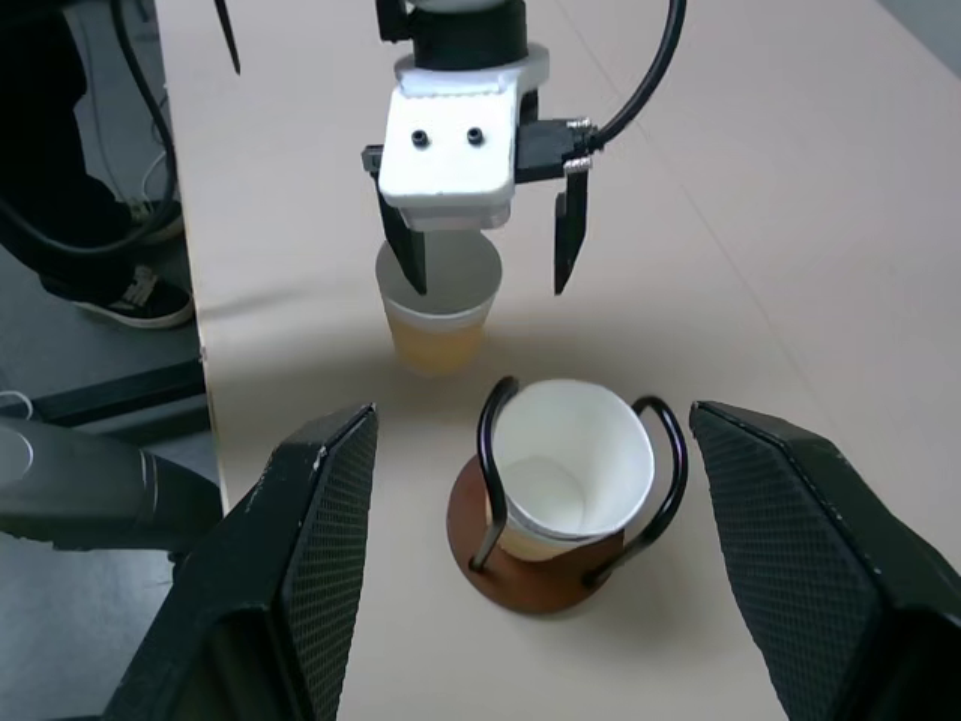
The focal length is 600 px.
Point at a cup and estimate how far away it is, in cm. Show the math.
Pixel: (436, 326)
Edges: (387, 315), (498, 289)
Size in the image = √((498 − 387)² + (315 − 289)²) = 114 px
Real size ≈ 6.5 cm
Distance = focal length × real size ÷ size in the image = 600 × 6.5 ÷ 114 = 34.2 cm
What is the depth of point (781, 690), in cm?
7.5
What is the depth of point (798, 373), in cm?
41.1
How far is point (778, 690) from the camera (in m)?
0.08
